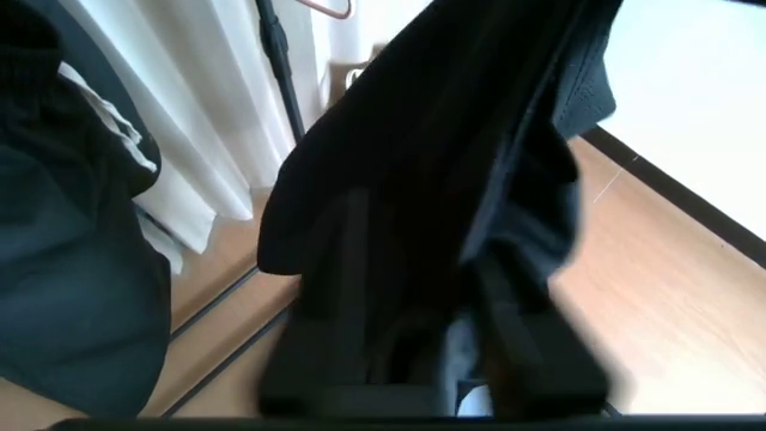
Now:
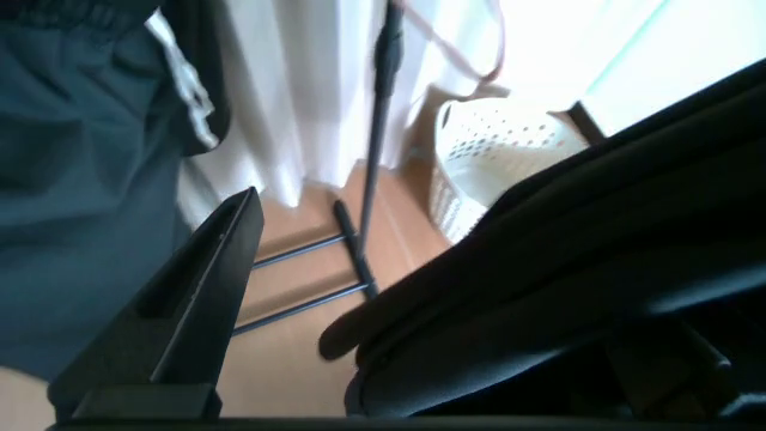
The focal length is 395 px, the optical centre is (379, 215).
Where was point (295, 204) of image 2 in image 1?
[249, 216]
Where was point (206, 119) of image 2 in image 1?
[137, 147]
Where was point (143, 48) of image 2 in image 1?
[62, 95]
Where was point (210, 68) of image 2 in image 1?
[122, 101]
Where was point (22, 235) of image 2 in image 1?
[31, 264]
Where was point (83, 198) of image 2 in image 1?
[66, 225]
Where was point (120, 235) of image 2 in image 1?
[106, 255]
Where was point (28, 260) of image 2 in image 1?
[44, 284]
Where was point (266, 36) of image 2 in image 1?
[160, 66]
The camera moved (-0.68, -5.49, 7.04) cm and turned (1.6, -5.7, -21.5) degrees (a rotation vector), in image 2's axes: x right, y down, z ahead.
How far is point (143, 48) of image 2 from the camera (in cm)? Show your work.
In image 1: (62, 95)
Lens distortion: small
Without the rotation = (62, 95) rotated by (-1.6, 5.7, 21.5) degrees = (182, 21)
Shift in x = 182 - 143 = 39 px
Pixels from centre = 182 - 379 = -197 px
Depth = (focal length × move right - pixels from centre × move ahead) / shift = (395 × (-0.68) - (-197) × 7.04) / 39 = (-268.6 - (-1386.88)) / 39 = 1118.28 / 39 = 28.7 cm
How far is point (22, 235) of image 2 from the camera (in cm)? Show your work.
In image 1: (31, 264)
Lens distortion: small
Without the rotation = (31, 264) rotated by (-1.6, 5.7, 21.5) degrees = (99, 157)
Shift in y = 157 - 235 = -78 px
Pixels from centre = 157 - 215 = -58 px
Depth = (focal length × move down - pixels from centre × move ahead) / shift = (395 × (-5.49) - (-58) × 7.04) / (-78) = (-2168.55 - (-408.32)) / (-78) = -1760.23 / (-78) = 22.6 cm
